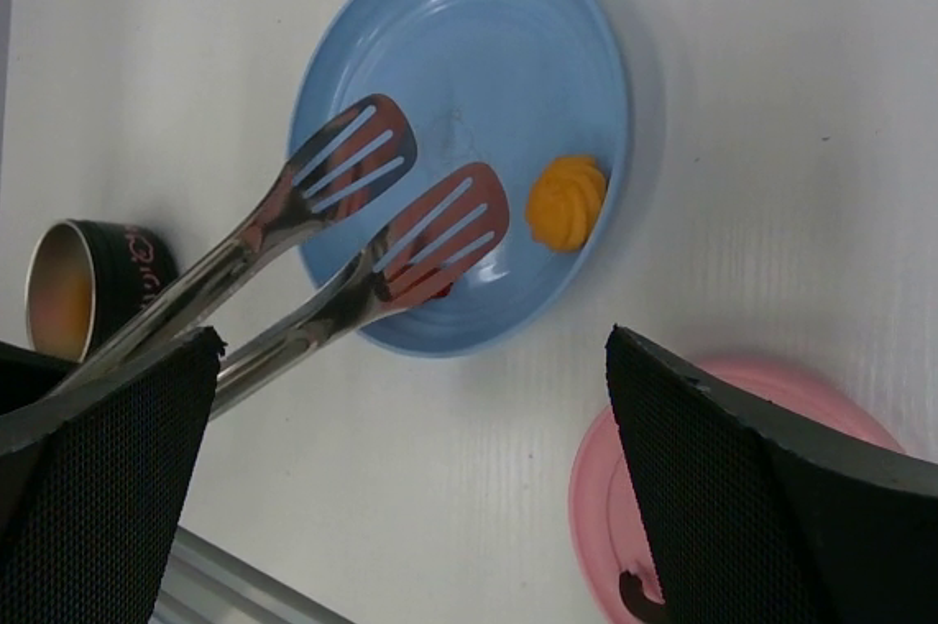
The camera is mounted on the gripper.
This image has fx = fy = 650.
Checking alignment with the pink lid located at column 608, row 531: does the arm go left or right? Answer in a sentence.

To grasp the pink lid located at column 608, row 531, the jaws have to slide right.

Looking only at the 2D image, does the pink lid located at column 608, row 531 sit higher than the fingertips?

No.

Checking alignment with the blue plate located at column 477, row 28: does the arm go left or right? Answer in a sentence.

To grasp the blue plate located at column 477, row 28, the jaws have to slide right.

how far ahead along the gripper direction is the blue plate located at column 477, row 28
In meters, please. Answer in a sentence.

Counting only the direction the gripper points, the blue plate located at column 477, row 28 is ahead of the jaw tips by 0.205 meters.

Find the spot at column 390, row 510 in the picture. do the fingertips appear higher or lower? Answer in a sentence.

The fingertips are higher in the picture.

